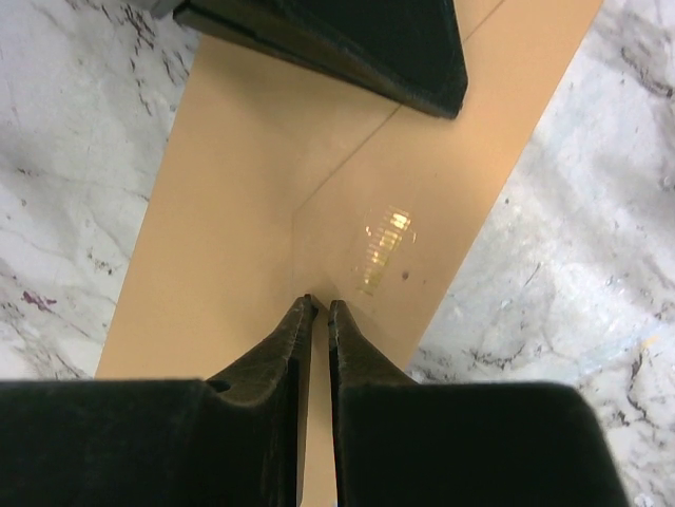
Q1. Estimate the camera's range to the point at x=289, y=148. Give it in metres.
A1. 0.139 metres

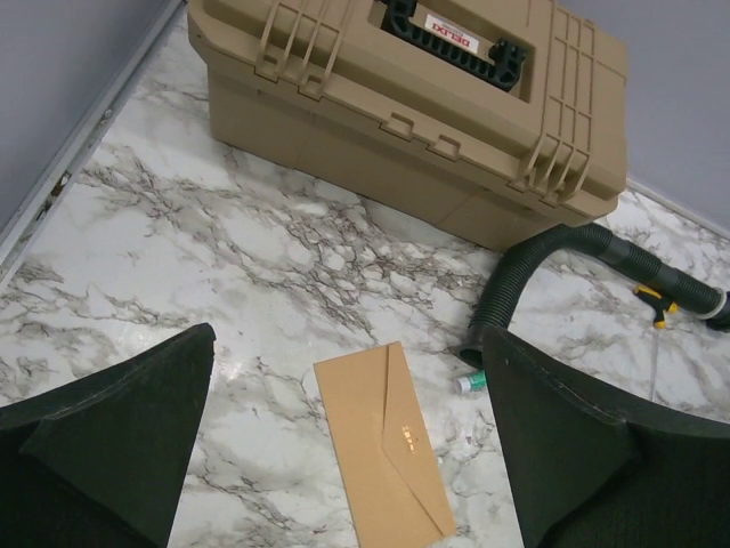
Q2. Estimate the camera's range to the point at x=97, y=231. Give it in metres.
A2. 0.464 metres

